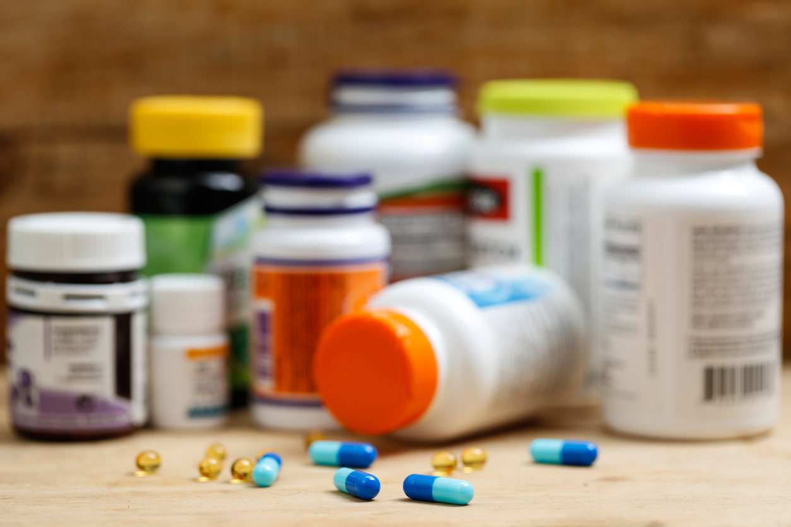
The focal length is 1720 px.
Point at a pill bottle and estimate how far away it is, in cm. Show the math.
Location: (692, 277)
Edge pixels: (690, 439), (697, 104)
Size in the image = √((697 - 690)² + (439 - 104)²) = 335 px
Physical size ≈ 11.1 cm
Distance from the camera = focal length · physical size / size in the image = 1720 · 11.1 / 335 = 57.0 cm
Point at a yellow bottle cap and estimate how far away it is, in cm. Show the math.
Location: (196, 127)
Edge pixels: (131, 125), (262, 127)
Size in the image = √((262 - 131)² + (127 - 125)²) = 131 px
Physical size ≈ 4.8 cm
Distance from the camera = focal length · physical size / size in the image = 1720 · 4.8 / 131 = 63.0 cm
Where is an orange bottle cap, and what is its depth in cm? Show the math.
Location: (694, 125)
Edge pixels: (628, 125), (762, 127)
Size in the image = √((762 - 628)² + (127 - 125)²) = 134 px
Physical size ≈ 4.4 cm
Distance from the camera = focal length · physical size / size in the image = 1720 · 4.4 / 134 = 56.5 cm
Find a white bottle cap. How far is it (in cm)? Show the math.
Location: (76, 243)
Edge pixels: (8, 243), (144, 243)
Size in the image = 144 - 8 = 136 px
Physical size ≈ 4.6 cm
Distance from the camera = focal length · physical size / size in the image = 1720 · 4.6 / 136 = 58.2 cm
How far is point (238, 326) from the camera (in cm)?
64.0
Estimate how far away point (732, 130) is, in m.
0.57
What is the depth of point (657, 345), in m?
0.57
